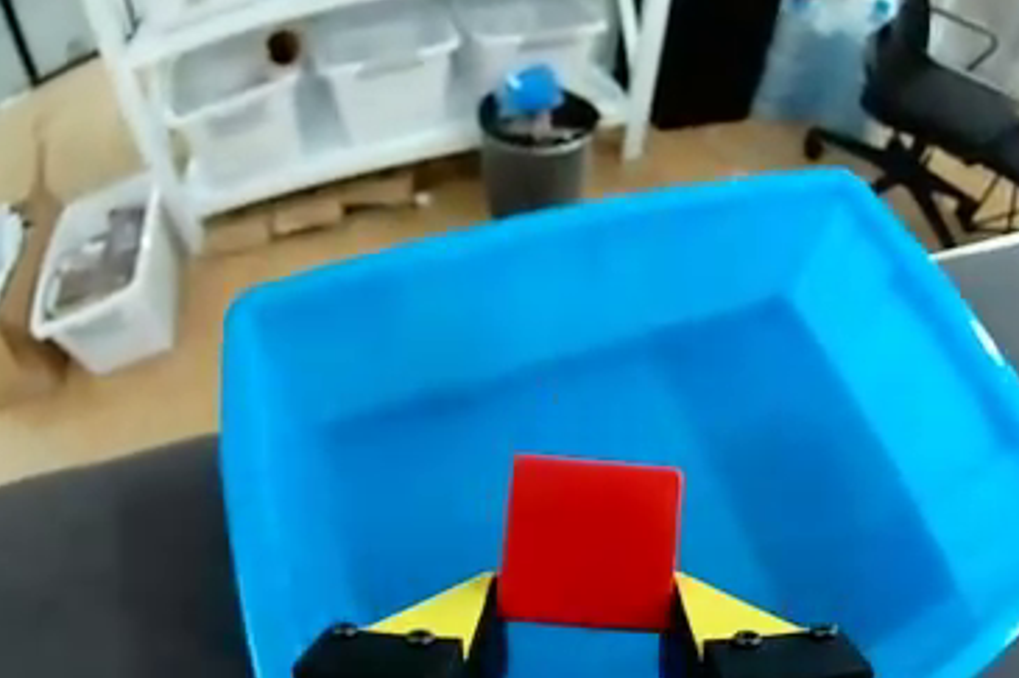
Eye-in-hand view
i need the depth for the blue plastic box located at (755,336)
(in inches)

I'd say 9.6 inches.

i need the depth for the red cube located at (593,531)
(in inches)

I'd say 4.5 inches.

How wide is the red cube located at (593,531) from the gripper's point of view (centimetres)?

Roughly 3.5 centimetres.

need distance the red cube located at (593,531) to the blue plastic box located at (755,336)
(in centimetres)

Around 15.5 centimetres, point to point.

